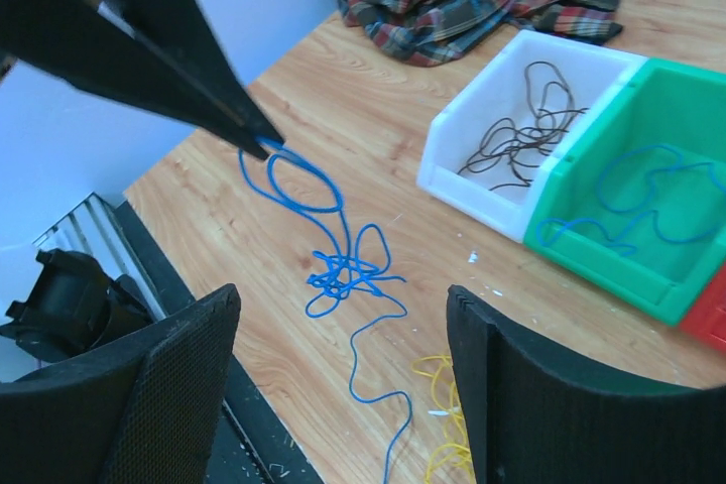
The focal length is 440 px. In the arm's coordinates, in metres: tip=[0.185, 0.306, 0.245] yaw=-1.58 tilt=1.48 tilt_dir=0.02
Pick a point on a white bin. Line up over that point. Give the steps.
White bin: at (598, 68)
Where the gripper would land: (449, 432)
Error right in the image ≈ 0.175 m
Error up in the image ≈ 0.274 m
Image right, in the arm's axes = (cos(yaw), sin(yaw)) = (cos(-1.58), sin(-1.58)) = (-0.009, -1.000)
Image up, in the arm's axes = (-sin(yaw), cos(yaw)) = (1.000, -0.009)
Move = error right × image right + error up × image up = 0.175 × (-0.009, -1.000) + 0.274 × (1.000, -0.009) = (0.272, -0.177) m
Goal = tip + move = (0.185, 0.306) + (0.272, -0.177) = (0.457, 0.129) m
Distance to move = √(0.272² + (-0.177)²) = 0.325 m
Lined up already (within 0.02 m)? 0.325 ≥ 0.02, so no
